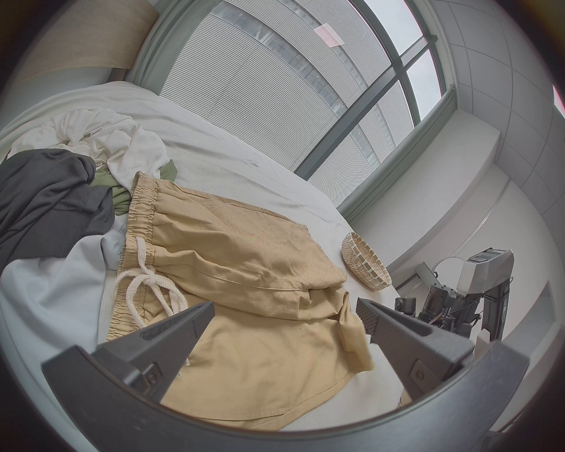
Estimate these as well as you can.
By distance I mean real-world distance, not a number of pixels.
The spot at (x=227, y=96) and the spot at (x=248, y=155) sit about 56.4 cm from each other.
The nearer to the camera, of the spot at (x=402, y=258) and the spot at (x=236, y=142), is the spot at (x=236, y=142).
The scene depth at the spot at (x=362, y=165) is 151.4 cm.
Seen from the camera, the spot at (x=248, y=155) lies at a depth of 73.6 cm.
